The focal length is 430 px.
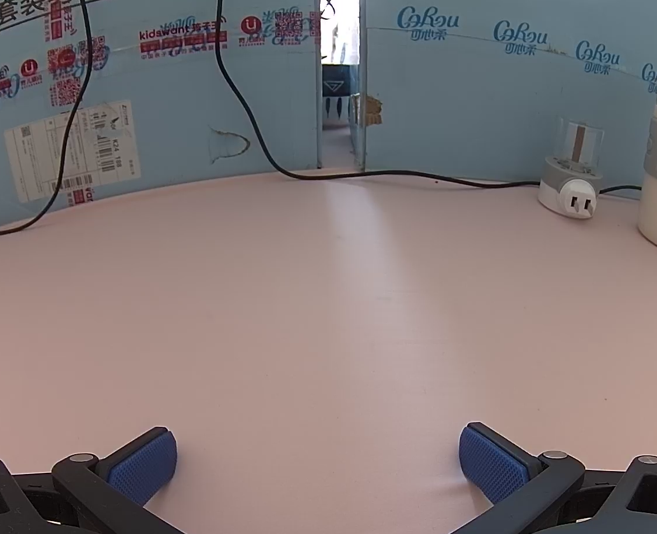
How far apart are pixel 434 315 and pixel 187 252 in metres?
0.161

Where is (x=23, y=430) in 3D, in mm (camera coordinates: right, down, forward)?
(-133, 66, 144)

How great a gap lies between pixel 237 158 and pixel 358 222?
0.145m

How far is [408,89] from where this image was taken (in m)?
0.366

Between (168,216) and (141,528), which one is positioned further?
(168,216)

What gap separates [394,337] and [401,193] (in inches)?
7.52

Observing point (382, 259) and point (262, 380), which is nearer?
point (262, 380)

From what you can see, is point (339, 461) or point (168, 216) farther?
point (168, 216)

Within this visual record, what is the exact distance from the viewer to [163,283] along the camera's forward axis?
24.4cm

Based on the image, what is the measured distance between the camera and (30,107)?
30.6 cm

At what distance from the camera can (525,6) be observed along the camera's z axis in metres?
0.319

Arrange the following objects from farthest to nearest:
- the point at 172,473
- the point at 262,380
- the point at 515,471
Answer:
1. the point at 262,380
2. the point at 172,473
3. the point at 515,471

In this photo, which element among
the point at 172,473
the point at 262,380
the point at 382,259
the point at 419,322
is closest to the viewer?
the point at 172,473

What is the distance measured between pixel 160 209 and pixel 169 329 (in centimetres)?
16.5

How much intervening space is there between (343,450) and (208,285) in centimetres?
13.3

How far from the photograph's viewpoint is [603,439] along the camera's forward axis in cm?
14.2

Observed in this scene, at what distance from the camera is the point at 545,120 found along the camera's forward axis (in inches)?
14.70

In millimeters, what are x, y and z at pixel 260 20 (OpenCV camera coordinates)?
(-56, -214, 330)

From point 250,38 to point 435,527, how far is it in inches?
14.54

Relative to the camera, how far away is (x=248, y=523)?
0.119m

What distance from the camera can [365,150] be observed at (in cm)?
39.9

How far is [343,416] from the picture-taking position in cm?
16.0

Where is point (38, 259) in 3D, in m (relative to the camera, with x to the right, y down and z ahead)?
(-0.219, -0.013, 0.278)
